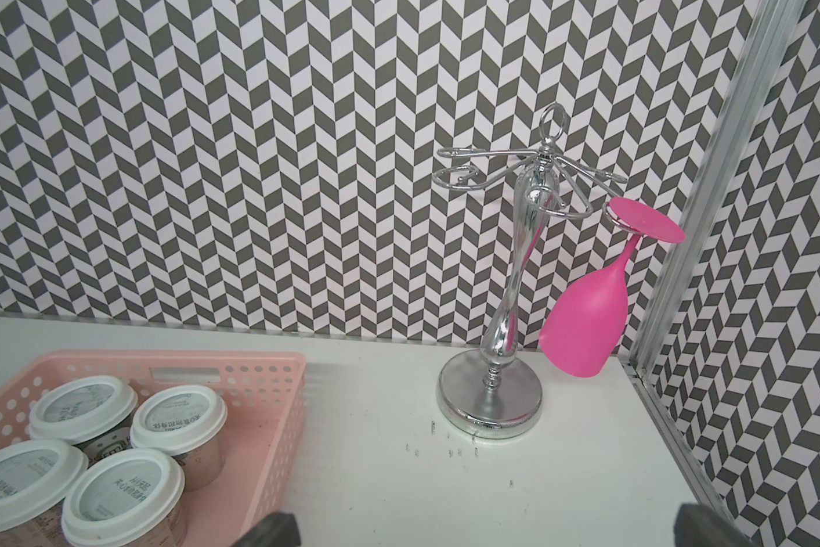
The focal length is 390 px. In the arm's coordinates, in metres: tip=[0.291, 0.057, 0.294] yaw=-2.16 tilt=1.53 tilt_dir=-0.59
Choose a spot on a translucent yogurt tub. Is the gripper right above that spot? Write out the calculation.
Translucent yogurt tub: at (121, 511)
Spot straight below the gripper: below the picture
Gap right in the picture ≈ -0.238 m
Gap up in the picture ≈ 0.125 m
Picture right, in the arm's axes = (cos(yaw), sin(yaw)) = (cos(-2.16), sin(-2.16)) = (-0.556, -0.831)
Picture up, in the arm's axes = (-sin(yaw), cos(yaw)) = (0.831, -0.556)
Move = gap right × picture right + gap up × picture up = -0.238 × (-0.556, -0.831) + 0.125 × (0.831, -0.556) = (0.236, 0.128) m
Goal = tip + move = (0.291, 0.057) + (0.236, 0.128) = (0.527, 0.185) m
Length of the move = √(0.236² + 0.128²) = 0.268 m
Lined up (within 0.02 m)? 0.268 ≥ 0.02, so no
